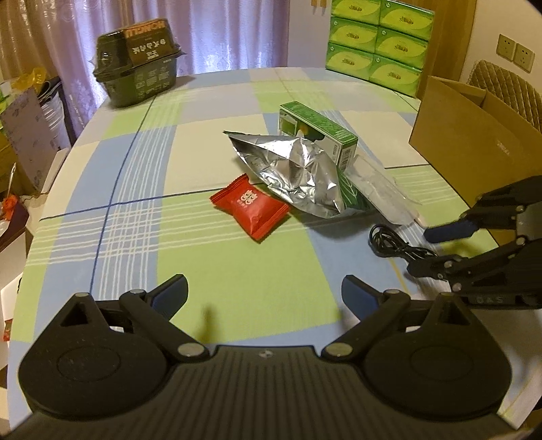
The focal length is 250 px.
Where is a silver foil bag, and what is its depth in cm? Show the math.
Location: (296, 170)
Opposite edges: (273, 193), (320, 148)
Span in pixels = sqrt((320 - 273)^2 + (193 - 148)^2) = 65 px
True span ≈ 6.8 cm
Distance from the camera = focal length * true span / span in pixels = 250 * 6.8 / 65 = 26.2 cm
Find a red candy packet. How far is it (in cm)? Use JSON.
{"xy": [256, 211], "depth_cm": 23.9}
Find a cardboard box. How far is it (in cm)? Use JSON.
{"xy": [465, 149], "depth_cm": 25.3}
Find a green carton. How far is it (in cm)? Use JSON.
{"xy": [347, 33], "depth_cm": 49.8}
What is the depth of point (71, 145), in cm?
118.8
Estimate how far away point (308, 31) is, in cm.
93.2
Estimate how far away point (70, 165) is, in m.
0.32
